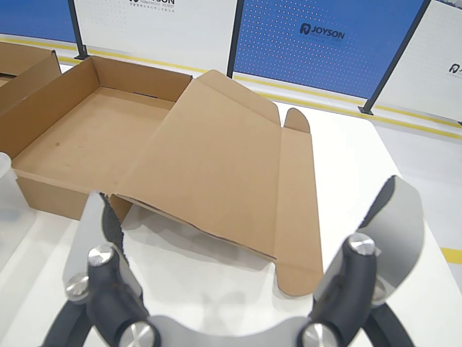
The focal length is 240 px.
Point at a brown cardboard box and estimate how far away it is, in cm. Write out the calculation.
Position in the image: (204, 151)
Opposite edges: (17, 102), (316, 204)
Size in pixels = √((316 - 17)² + (204 - 102)²) = 316 px
Actual size ≈ 48.1 cm
Distance = focal length · actual size / size in pixels = 240 · 48.1 / 316 = 36.5 cm
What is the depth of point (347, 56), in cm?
218.5
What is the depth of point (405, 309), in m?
0.29
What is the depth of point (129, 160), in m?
0.38
